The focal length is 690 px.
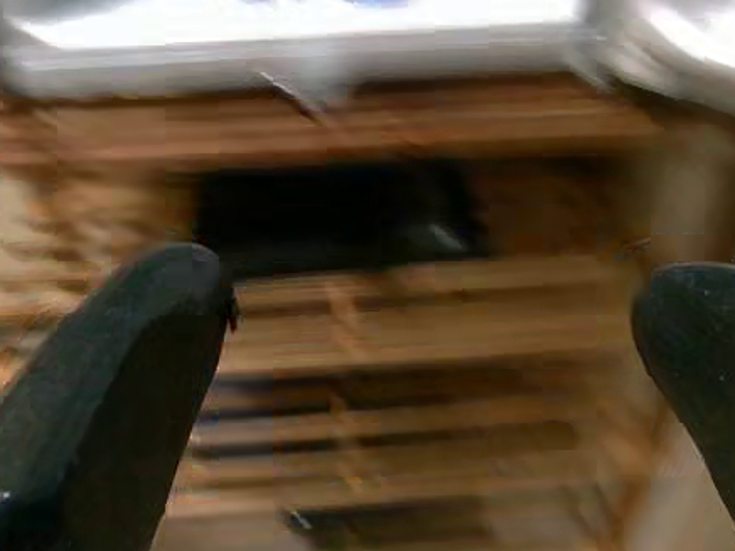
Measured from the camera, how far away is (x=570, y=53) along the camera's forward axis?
417 millimetres

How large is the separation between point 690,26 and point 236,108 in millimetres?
260

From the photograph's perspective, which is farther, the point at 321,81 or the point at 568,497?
the point at 568,497

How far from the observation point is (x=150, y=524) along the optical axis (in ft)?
0.251

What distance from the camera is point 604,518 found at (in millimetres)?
789

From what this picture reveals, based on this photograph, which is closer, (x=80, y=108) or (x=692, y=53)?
(x=692, y=53)

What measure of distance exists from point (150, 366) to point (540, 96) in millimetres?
381

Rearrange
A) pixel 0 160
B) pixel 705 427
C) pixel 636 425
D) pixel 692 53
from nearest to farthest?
pixel 705 427
pixel 692 53
pixel 0 160
pixel 636 425

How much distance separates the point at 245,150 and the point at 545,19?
0.202 metres

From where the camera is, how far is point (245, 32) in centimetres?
41.0

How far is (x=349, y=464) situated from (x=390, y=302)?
215 millimetres

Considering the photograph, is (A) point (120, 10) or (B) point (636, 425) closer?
(A) point (120, 10)

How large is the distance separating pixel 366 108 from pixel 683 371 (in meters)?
0.345

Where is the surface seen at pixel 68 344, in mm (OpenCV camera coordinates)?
(-30, 7, 69)

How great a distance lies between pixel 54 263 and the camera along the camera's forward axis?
61.4cm

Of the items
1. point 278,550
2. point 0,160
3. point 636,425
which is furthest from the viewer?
point 278,550

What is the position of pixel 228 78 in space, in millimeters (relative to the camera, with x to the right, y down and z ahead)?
(-88, -125, 421)

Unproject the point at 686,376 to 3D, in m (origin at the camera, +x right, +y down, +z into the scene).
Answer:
(0.042, 0.013, 0.090)

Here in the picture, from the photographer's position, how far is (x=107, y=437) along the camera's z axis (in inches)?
2.57

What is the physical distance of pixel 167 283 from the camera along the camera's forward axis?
83 millimetres

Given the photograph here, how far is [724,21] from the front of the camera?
0.287m

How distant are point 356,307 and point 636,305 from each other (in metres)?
0.425

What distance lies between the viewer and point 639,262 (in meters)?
0.534
